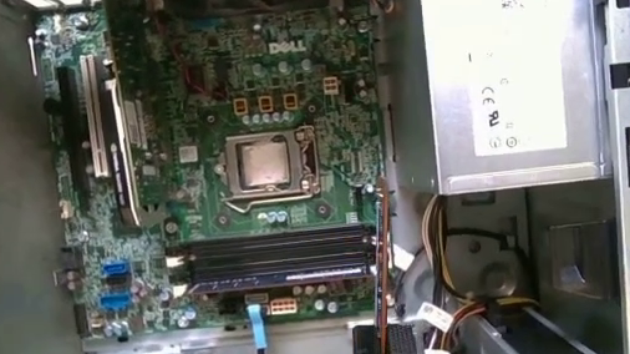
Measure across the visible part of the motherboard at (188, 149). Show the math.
Actual size ≈ 24.5 cm
Opposite edges: (55, 161), (382, 132)
Apparent size = √((382 - 55)² + (161 - 132)²) = 328 px
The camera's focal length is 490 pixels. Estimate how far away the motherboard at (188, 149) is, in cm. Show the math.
Distance from the camera = focal length × actual size / apparent size = 490 × 24.5 / 328 = 36.6 cm
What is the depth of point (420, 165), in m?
0.27
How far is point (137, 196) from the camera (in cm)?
29.7
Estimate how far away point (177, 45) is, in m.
0.36
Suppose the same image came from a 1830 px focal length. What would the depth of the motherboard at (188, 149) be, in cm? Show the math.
Distance from the camera = focal length × actual size / apparent size = 1830 × 24.5 / 328 = 136.7 cm
